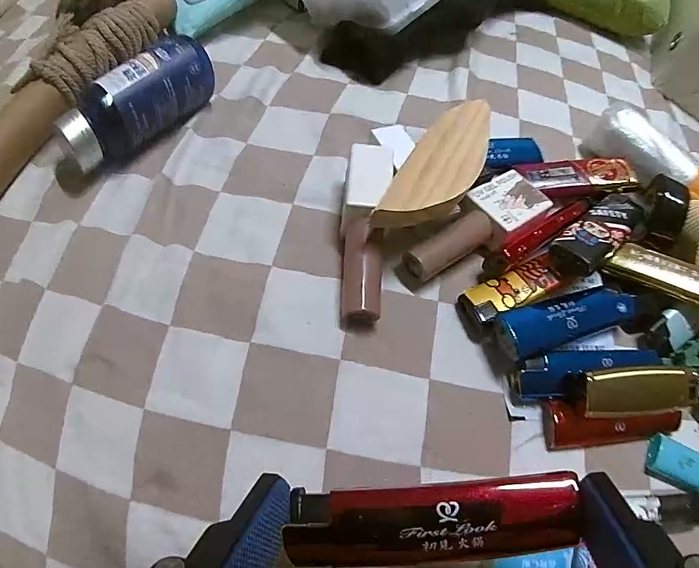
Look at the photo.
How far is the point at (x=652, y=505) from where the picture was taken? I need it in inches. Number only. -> 5.5
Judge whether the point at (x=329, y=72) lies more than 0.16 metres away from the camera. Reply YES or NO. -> YES
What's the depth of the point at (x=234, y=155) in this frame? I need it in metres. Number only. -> 0.227
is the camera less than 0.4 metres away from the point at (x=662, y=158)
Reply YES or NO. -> YES
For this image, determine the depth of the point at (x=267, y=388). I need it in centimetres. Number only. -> 17.0
